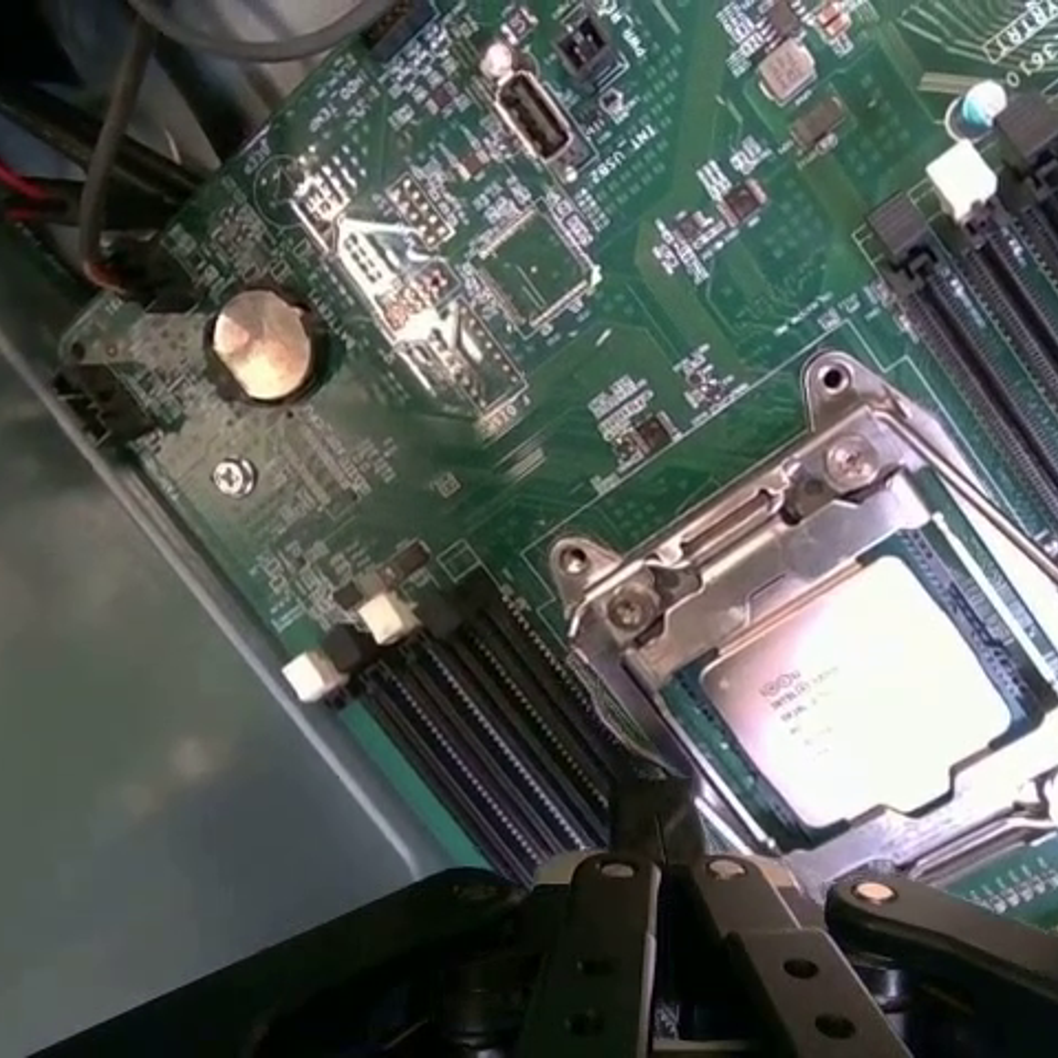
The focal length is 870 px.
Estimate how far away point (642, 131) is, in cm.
14.4
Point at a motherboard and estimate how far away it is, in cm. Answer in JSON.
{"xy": [521, 333], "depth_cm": 15.7}
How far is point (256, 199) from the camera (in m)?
0.160
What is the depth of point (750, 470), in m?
0.155
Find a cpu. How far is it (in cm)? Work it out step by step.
Pixel: (871, 686)
Edges: (764, 774), (960, 635)
Apparent span = sqrt((960 - 764)**2 + (774 - 635)**2) = 240 px
Actual span ~ 4.3 cm
Depth = focal length * actual span / apparent span = 870 * 4.3 / 240 = 15.6 cm
